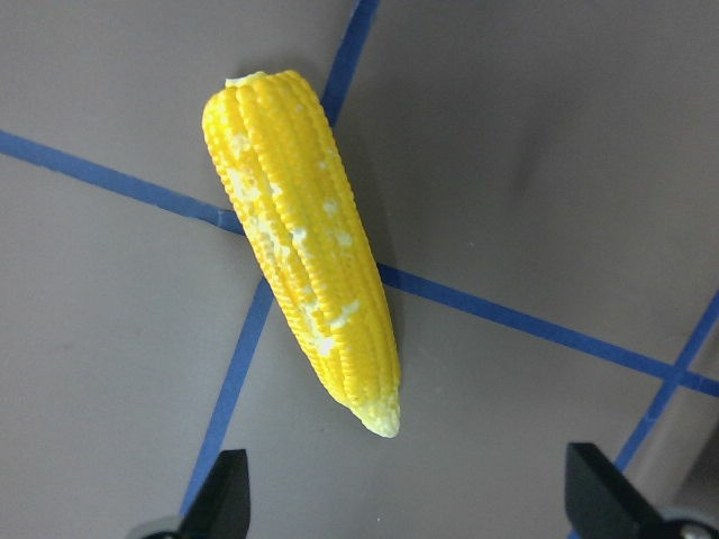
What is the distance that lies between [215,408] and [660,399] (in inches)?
10.28

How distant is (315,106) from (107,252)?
12.8cm

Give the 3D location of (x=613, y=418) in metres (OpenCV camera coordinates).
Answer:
(0.152, 0.088, 0.314)

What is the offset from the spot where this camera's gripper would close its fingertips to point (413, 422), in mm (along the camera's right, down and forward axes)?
(17, 30, 141)

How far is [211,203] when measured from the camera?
0.252 metres

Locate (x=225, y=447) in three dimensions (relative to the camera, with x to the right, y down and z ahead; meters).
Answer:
(-0.078, 0.100, 0.295)

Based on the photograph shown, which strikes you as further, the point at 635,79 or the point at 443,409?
the point at 443,409

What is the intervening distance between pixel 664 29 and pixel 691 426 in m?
0.232

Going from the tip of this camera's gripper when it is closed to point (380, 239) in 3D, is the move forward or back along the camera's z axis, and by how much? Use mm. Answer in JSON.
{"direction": "forward", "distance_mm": 104}

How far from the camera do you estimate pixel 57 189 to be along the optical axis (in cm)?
24.3

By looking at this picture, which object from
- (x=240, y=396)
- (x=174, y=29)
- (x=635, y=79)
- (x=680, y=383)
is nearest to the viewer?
(x=174, y=29)

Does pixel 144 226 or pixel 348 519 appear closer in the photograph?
pixel 144 226

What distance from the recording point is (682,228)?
278 millimetres

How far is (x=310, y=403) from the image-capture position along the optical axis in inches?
11.44

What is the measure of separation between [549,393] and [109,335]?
0.245m

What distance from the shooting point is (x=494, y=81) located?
24.5 centimetres

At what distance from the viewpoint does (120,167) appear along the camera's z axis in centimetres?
24.3

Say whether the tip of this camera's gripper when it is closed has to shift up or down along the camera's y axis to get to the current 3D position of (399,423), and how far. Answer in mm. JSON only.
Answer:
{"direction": "down", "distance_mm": 22}

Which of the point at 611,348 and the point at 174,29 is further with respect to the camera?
the point at 611,348

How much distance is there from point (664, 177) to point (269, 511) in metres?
0.289

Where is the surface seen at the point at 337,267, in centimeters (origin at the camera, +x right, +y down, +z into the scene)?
(-1.1, -0.2, 22.0)

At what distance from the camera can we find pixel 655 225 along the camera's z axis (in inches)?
10.86

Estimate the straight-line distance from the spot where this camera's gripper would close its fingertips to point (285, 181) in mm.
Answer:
110

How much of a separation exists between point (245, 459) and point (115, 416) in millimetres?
174

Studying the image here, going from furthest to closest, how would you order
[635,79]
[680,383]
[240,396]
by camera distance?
[680,383]
[240,396]
[635,79]

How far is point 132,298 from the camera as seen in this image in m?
0.263

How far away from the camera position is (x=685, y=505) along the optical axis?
0.342 meters
